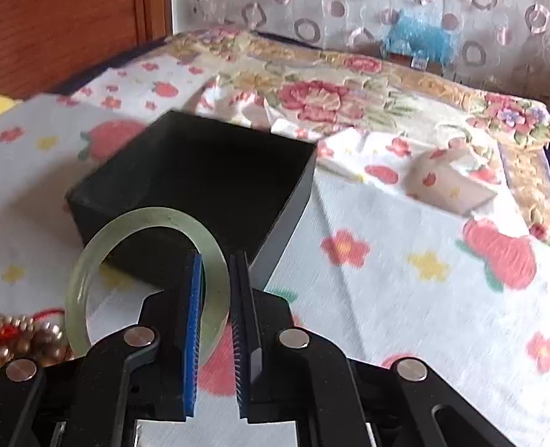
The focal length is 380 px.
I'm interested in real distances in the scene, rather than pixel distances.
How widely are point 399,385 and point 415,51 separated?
195.9 cm

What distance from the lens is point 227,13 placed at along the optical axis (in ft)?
6.549

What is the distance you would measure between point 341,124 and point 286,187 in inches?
28.74

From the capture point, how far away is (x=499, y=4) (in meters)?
1.425

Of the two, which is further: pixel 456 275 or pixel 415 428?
pixel 456 275

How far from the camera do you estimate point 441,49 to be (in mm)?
1641

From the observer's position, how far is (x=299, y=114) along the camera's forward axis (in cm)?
98.4

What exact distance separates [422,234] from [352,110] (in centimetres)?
81.6

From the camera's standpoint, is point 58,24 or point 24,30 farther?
point 58,24

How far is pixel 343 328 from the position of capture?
0.749 feet

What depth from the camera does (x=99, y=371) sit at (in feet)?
0.217

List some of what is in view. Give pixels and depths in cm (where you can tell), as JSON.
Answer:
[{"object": "pale green jade bangle", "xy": [113, 237]}, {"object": "white flowered sheet", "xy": [402, 295], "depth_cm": 24.9}, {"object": "open black box", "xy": [193, 185], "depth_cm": 30.4}]

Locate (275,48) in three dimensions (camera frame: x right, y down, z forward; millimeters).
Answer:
(17, -646, 1309)

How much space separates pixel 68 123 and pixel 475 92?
1.271m

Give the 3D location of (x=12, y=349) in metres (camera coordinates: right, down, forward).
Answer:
(-0.152, 0.083, 0.180)

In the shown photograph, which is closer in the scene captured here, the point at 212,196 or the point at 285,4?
the point at 212,196

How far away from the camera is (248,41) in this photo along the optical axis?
131.3 cm

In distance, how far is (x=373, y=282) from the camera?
0.838ft
